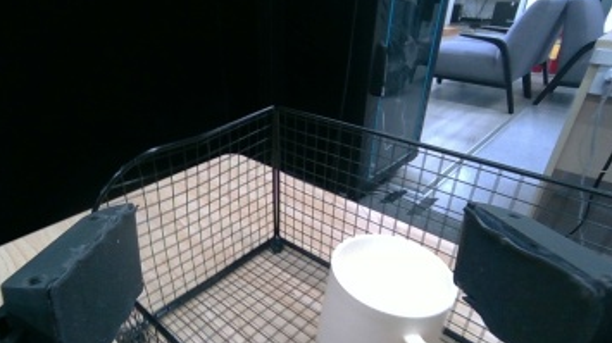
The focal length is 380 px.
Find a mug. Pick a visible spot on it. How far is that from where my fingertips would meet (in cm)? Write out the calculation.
Where the fingertips would meet: at (296, 219), depth ≈ 11.2 cm
Mug: at (390, 297), depth ≈ 23.0 cm
Forward = object depth - fingertip depth = 23.0 - 11.2 = 11.8 cm
Right of the fingertips ≈ 6.7 cm
Down from the fingertips ≈ 5.5 cm
Straight-line distance = √(forward² + right² + down²) = √(11.8² + 6.7² + 5.5²) = 14.6 cm
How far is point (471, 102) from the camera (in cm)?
299.7
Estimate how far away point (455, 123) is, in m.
2.59
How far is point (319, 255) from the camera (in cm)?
42.0
